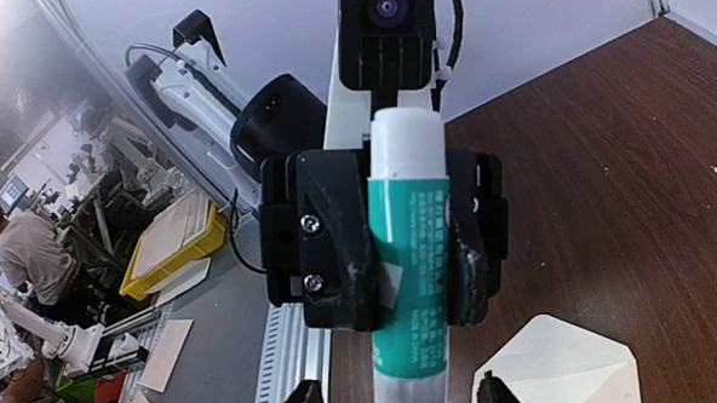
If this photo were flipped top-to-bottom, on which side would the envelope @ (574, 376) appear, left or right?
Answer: right
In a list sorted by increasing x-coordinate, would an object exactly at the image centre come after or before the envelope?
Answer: before
